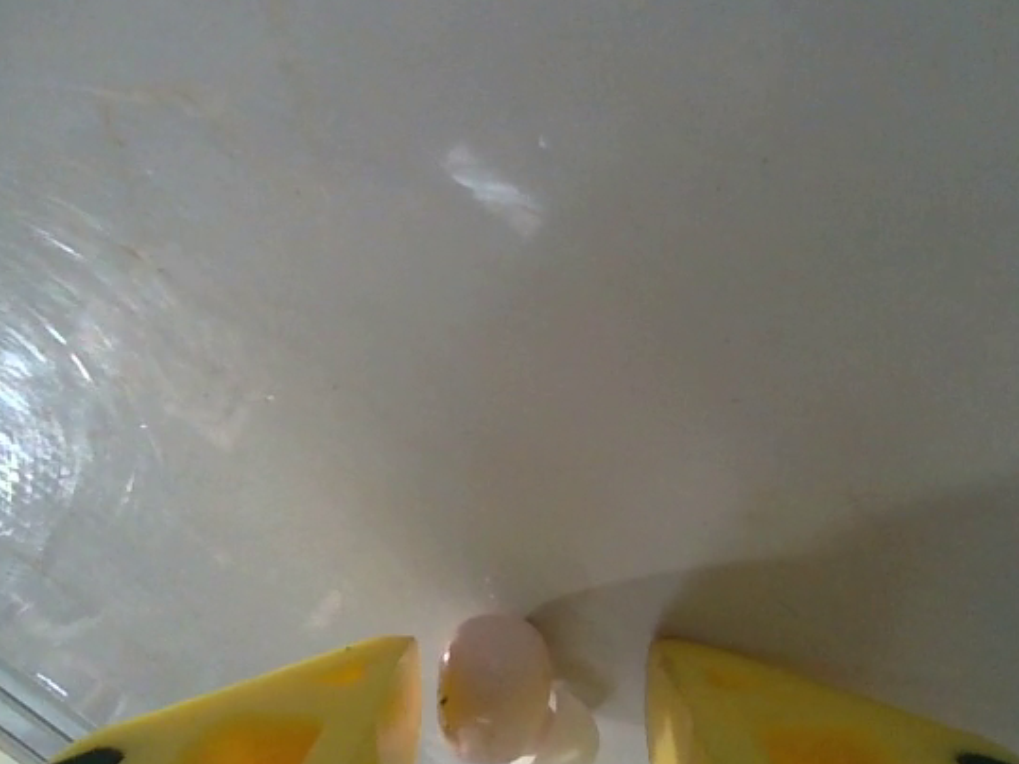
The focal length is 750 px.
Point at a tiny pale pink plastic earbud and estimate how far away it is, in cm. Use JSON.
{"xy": [503, 713], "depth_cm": 8.8}
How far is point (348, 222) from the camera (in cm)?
7.4
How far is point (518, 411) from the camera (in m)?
0.079
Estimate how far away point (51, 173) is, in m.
0.086
